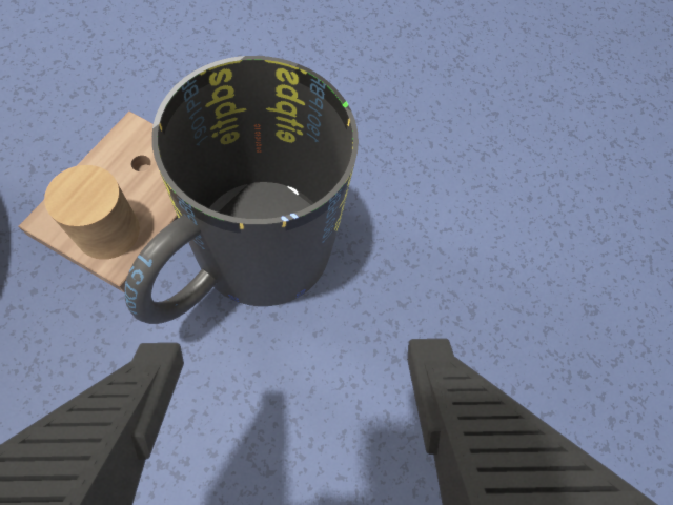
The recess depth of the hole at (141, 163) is 10 mm.
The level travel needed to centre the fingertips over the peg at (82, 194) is 132 mm.
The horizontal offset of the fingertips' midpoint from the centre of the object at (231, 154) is 92 mm.
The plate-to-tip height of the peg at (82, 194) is 39 mm.
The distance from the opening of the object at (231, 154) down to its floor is 95 mm.
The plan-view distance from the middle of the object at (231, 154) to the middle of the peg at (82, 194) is 82 mm.
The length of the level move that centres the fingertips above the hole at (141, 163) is 159 mm.
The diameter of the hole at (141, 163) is 11 mm.
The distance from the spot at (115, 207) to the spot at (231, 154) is 64 mm.
